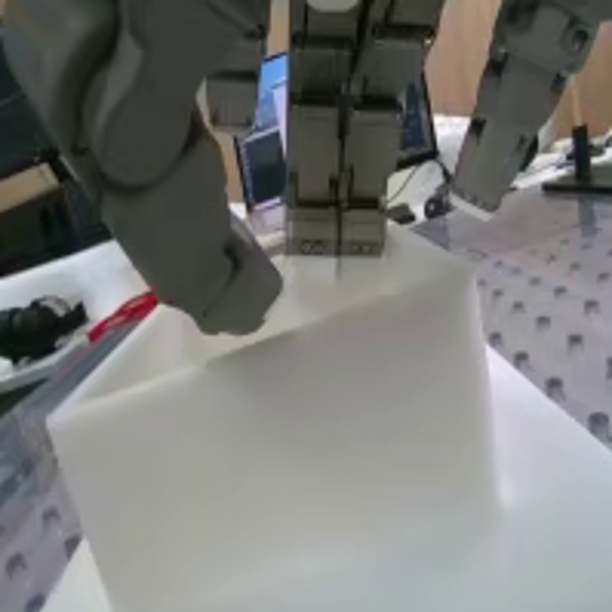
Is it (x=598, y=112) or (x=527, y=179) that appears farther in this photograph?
(x=598, y=112)

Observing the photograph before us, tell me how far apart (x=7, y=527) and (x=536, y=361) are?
24.2cm

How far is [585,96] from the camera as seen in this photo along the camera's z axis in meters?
2.678

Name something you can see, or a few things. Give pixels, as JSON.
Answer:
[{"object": "white container", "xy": [284, 459]}]

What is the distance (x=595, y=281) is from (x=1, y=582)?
11.57 inches

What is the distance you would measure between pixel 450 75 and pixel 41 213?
7.315 ft

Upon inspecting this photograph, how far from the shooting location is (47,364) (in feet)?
2.655

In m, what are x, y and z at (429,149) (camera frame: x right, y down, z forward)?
(0.321, -0.309, 1.090)

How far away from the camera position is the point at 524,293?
0.242m

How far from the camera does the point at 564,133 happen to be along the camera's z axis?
107.39 inches

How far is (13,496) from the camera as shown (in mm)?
217

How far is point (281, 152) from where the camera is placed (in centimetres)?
114.1

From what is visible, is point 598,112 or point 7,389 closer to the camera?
point 7,389

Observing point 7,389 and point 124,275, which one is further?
point 124,275

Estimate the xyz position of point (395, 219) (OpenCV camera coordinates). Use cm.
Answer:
(20.1, -14.6, 94.6)

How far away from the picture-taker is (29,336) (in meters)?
0.834

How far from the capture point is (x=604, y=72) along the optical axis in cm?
266.0

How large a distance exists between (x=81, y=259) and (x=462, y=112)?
7.304 feet
